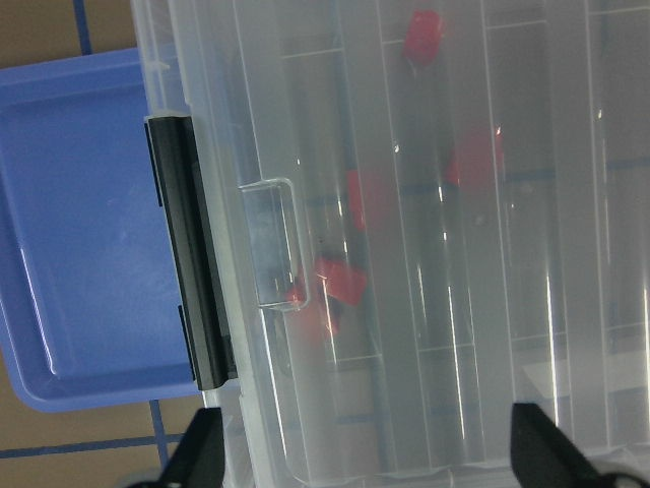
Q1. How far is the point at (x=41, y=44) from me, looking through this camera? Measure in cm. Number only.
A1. 43.4

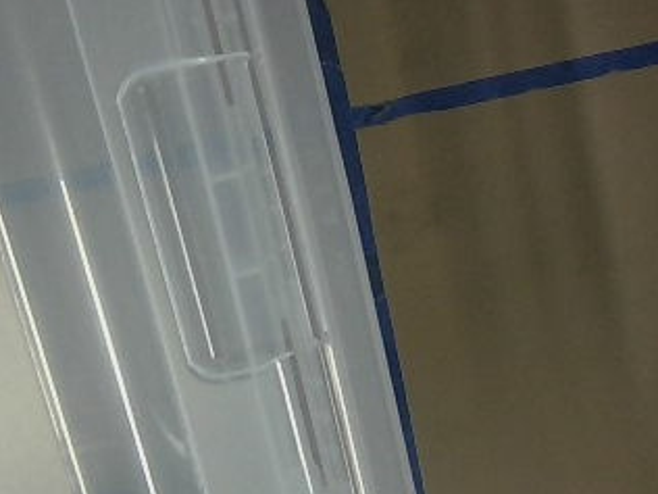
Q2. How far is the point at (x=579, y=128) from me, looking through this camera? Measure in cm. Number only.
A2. 44.3

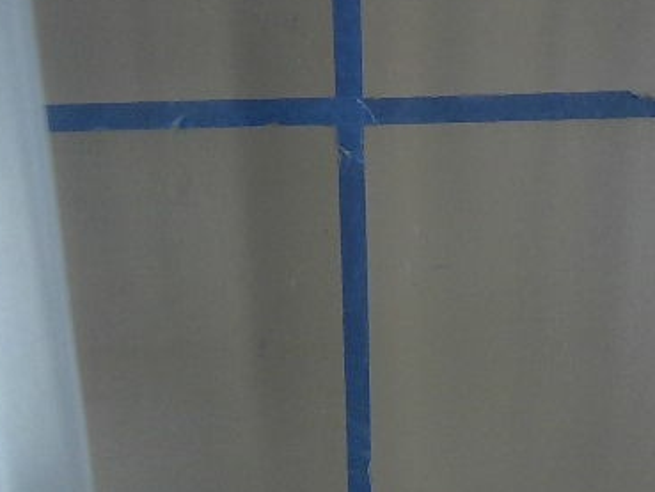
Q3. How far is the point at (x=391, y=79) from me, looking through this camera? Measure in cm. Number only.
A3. 29.7

